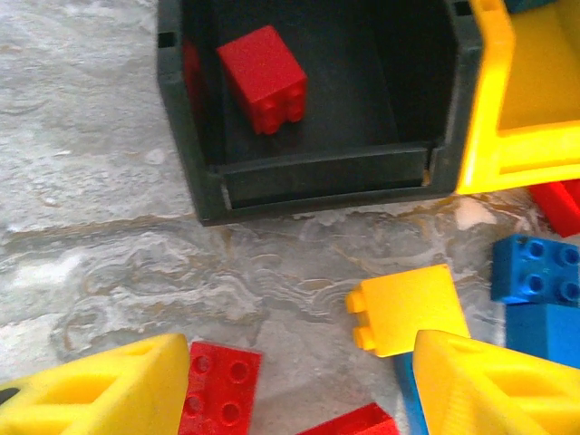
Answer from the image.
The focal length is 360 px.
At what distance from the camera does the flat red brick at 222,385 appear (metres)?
0.149
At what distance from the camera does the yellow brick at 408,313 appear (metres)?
0.148
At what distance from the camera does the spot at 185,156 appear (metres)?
0.141
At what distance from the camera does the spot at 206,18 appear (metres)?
0.188
